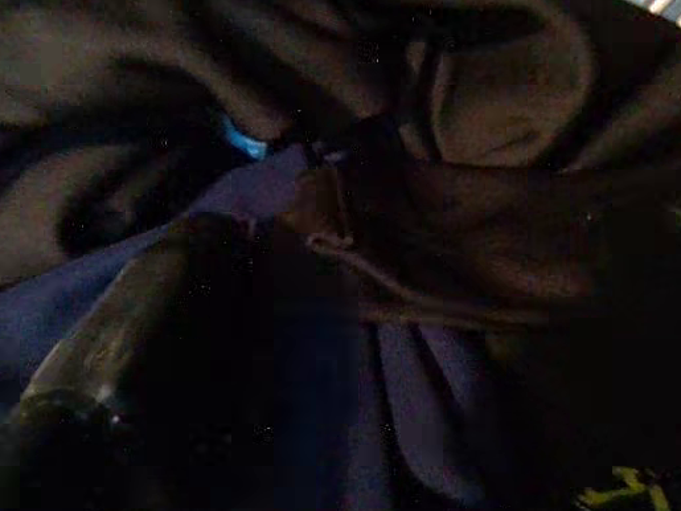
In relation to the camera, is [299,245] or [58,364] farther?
[299,245]

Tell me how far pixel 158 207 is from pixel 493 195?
6.6 centimetres

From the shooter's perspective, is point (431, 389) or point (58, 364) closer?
point (58, 364)

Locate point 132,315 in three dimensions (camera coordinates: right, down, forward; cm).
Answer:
(-2.4, 0.7, 6.4)

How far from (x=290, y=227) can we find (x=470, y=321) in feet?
0.118

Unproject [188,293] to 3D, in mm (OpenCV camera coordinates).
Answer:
(-20, 5, 72)

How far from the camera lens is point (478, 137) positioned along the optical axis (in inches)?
4.31

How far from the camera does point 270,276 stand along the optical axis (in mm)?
95

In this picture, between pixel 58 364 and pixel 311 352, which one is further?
pixel 311 352

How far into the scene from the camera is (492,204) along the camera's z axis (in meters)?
0.101

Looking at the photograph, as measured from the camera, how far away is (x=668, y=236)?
0.083 metres

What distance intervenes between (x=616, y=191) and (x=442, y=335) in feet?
0.143

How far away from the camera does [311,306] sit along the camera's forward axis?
0.299ft

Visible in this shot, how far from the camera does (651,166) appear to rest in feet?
0.320

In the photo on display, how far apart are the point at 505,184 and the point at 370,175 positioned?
26mm

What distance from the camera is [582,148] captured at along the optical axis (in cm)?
10.4

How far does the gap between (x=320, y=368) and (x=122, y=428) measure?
0.116 ft

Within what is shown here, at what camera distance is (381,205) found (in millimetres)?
100

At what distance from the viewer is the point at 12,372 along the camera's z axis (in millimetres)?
98

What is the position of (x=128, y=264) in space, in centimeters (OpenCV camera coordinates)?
(-3.0, 0.1, 7.7)
